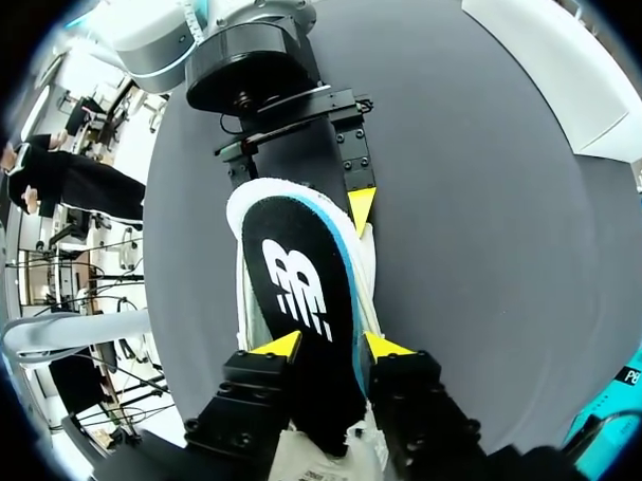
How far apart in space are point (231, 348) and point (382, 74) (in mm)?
372

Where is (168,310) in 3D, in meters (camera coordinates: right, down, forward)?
(-0.227, 0.099, 0.260)

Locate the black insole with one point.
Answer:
(296,298)

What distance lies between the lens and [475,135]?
0.171m

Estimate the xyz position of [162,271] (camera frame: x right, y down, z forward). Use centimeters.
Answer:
(-24.0, 4.2, 27.0)

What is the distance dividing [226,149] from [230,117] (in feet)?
0.478

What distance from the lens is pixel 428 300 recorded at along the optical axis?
171mm

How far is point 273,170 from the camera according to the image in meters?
0.228

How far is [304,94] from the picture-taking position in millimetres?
132

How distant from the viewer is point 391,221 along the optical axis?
18.8 cm

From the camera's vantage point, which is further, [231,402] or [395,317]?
[395,317]

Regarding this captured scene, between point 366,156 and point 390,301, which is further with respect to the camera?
point 390,301

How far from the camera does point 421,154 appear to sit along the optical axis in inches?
7.31

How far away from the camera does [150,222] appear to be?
293 mm

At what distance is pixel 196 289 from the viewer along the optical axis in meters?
0.244

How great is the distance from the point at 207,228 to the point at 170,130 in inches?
10.13

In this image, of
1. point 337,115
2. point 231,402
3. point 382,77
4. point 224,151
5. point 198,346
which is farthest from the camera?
point 198,346

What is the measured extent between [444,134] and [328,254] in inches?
7.23
